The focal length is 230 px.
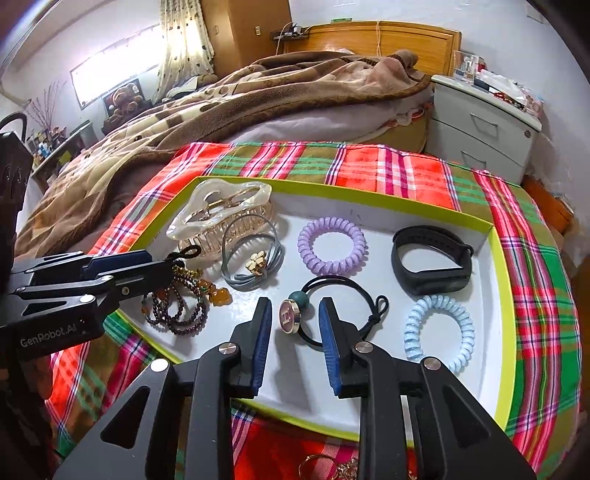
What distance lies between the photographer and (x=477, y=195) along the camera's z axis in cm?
18.7

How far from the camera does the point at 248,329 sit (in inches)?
3.59

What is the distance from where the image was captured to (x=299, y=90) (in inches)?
18.60

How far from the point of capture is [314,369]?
0.12 m

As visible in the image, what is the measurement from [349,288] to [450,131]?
767mm

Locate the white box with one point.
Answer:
(493,236)

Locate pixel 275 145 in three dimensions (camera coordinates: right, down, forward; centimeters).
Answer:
(-2.5, -14.3, 29.3)

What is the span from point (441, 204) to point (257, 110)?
1.450ft

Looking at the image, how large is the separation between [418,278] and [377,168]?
0.468 feet

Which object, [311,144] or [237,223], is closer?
[237,223]

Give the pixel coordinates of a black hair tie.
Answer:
(375, 319)

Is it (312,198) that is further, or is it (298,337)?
(312,198)

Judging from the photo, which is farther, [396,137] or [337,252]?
[396,137]

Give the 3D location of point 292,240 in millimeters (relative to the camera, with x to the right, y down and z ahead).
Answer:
(0, -6, 178)

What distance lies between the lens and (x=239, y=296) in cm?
15.2

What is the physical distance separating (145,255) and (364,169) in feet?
0.74

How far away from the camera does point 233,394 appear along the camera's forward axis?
65 mm

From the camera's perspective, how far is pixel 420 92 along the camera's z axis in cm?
54.8

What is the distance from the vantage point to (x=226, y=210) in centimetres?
16.0
